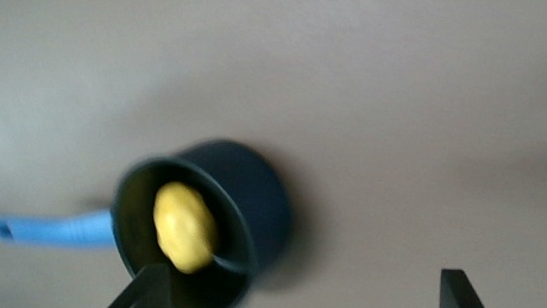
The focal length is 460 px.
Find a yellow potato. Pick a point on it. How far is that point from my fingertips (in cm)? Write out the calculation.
Where the fingertips would meet: pixel (309, 278), depth ≈ 16.4 cm
Yellow potato: pixel (187, 228), depth ≈ 46.0 cm
Forward = object depth − fingertip depth = 46.0 − 16.4 = 29.6 cm
Right of the fingertips ≈ -14.2 cm
Down from the fingertips ≈ 5.8 cm
Straight-line distance = √(forward² + right² + down²) = √(29.6² + (-14.2)² + 5.8²) = 33.3 cm
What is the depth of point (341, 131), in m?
0.444
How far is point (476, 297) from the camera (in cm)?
12.9
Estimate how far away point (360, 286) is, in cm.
47.2
